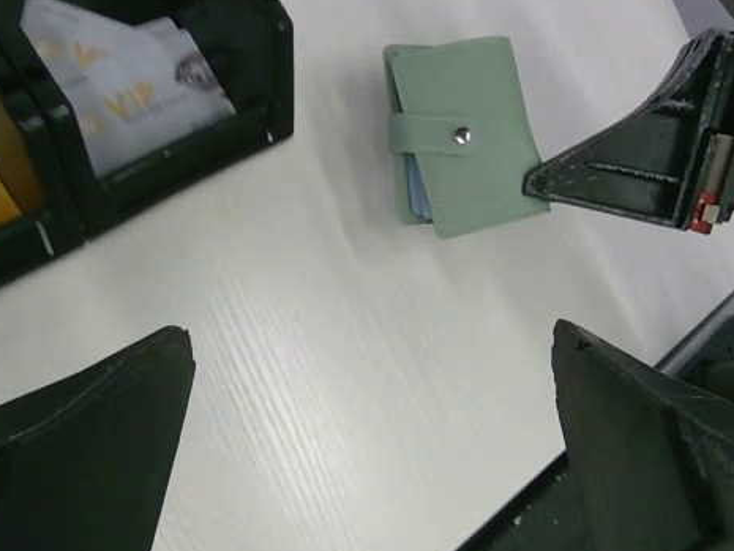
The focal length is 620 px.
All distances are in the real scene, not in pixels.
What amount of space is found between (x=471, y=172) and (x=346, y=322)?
0.360 ft

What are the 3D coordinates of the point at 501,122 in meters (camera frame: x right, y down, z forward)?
(0.075, -0.085, 0.341)

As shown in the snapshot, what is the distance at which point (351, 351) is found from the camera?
13.92 inches

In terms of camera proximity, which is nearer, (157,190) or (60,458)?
(60,458)

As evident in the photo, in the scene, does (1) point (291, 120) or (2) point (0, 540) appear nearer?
(2) point (0, 540)

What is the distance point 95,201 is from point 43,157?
0.032m

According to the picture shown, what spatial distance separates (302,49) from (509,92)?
13.0cm

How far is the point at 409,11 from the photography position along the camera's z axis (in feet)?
1.416

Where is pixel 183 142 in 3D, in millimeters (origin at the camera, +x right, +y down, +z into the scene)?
(-84, -61, 282)

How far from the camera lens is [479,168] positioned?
0.338 m

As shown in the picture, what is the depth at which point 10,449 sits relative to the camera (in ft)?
0.250

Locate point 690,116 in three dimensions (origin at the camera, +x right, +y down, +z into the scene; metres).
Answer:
(0.163, -0.081, 0.308)

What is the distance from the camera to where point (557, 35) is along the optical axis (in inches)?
20.27

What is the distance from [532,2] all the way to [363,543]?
0.434 meters

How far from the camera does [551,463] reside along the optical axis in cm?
41.7

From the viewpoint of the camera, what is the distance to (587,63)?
1.738 ft

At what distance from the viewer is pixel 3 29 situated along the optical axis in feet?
0.710

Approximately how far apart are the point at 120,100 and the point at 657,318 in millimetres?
433

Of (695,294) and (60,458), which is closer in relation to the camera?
(60,458)

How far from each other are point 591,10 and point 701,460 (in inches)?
22.11

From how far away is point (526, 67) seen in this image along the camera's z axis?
0.485m

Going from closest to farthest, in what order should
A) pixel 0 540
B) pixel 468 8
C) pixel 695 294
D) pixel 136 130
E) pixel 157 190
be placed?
1. pixel 0 540
2. pixel 157 190
3. pixel 136 130
4. pixel 468 8
5. pixel 695 294

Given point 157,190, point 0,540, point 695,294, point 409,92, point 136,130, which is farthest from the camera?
point 695,294
